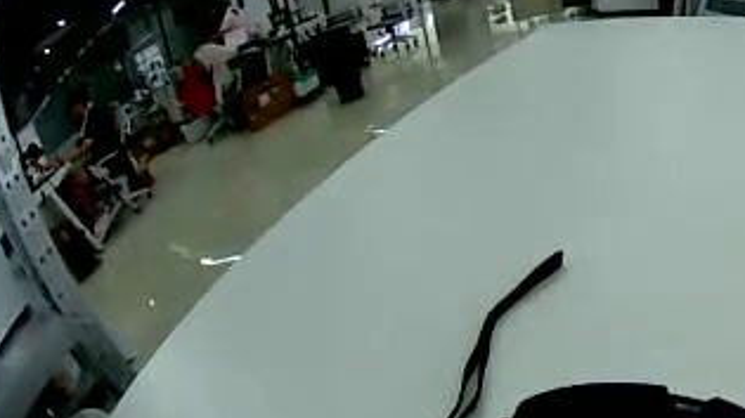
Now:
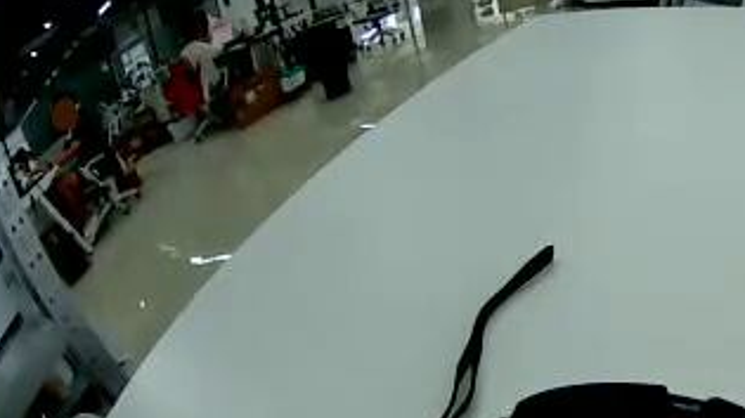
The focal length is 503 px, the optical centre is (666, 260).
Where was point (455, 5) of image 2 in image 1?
[469, 12]
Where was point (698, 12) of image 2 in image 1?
[711, 23]
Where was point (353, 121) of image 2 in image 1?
[366, 126]
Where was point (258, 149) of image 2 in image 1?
[271, 152]
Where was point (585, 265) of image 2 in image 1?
[593, 269]
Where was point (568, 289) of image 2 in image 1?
[577, 292]
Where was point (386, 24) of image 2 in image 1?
[400, 30]
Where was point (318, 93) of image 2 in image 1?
[331, 97]
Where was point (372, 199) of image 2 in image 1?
[383, 202]
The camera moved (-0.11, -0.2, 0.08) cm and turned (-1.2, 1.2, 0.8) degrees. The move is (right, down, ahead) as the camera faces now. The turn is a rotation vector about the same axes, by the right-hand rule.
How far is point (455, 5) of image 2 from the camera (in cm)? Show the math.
Same point in image 1: (469, 12)
Lens distortion: too large to triangulate
Depth by eye ~ 446.5 cm
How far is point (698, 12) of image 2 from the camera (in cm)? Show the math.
Same point in image 1: (711, 23)
Lens distortion: too large to triangulate
Depth by eye ~ 78.8 cm
